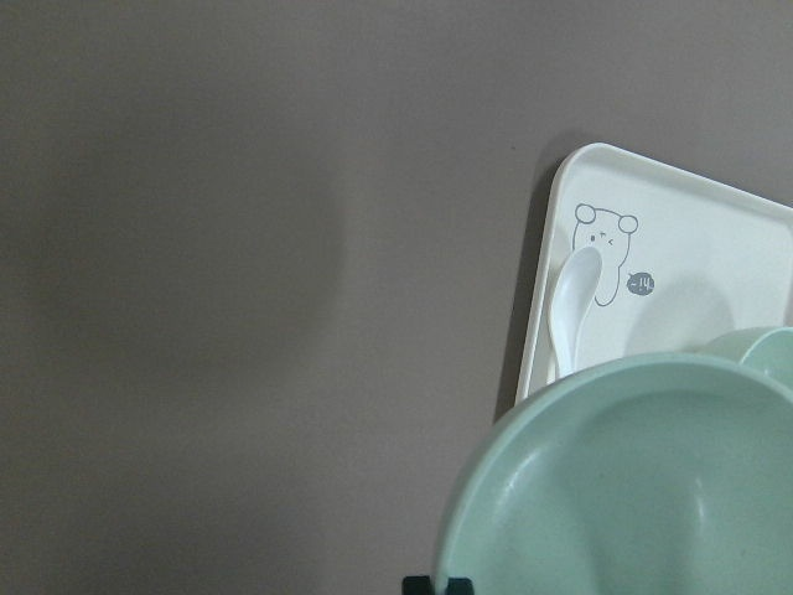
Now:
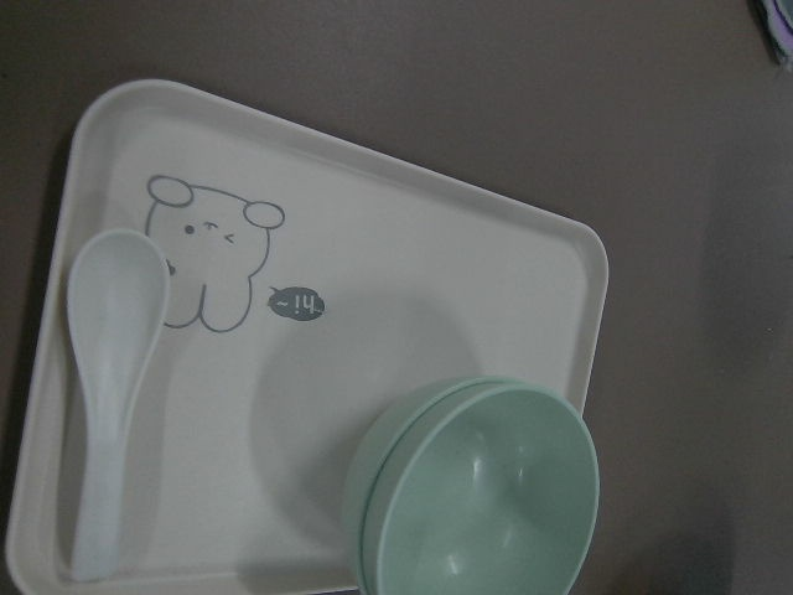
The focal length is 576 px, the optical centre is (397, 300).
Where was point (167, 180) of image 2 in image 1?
[584, 206]
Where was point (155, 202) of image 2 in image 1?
[578, 222]
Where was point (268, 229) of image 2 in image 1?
[629, 234]
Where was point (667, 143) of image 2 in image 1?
out of view
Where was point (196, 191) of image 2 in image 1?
[597, 212]
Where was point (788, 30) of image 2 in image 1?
out of view
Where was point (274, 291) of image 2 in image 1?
[630, 276]
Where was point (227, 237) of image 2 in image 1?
[609, 241]
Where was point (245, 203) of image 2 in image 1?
[619, 217]
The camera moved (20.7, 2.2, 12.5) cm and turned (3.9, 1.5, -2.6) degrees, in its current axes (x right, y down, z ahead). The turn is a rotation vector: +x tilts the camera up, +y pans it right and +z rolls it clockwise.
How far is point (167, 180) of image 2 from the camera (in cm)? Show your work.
Match in image 1: (584, 206)
Lens distortion: small
Corrected for the turn = (584, 206) rotated by (-3.9, -1.5, 2.6) degrees = (569, 255)
Shift in x = 569 - 167 = 402 px
Pixels from centre = 569 - 397 = 172 px
Depth = (focal length * move right - pixels from centre * move ahead) / shift = (576 * 20.7 - 172 * 12.5) / 402 = (11923.2 - 2150) / 402 = 9773.2 / 402 = 24.3 cm
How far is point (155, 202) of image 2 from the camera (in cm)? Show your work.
Match in image 1: (578, 222)
Lens distortion: small
Corrected for the turn = (578, 222) rotated by (-3.9, -1.5, 2.6) degrees = (563, 270)
Shift in x = 563 - 155 = 408 px
Pixels from centre = 563 - 397 = 166 px
Depth = (focal length * move right - pixels from centre * move ahead) / shift = (576 * 20.7 - 166 * 12.5) / 408 = (11923.2 - 2075) / 408 = 9848.2 / 408 = 24.1 cm
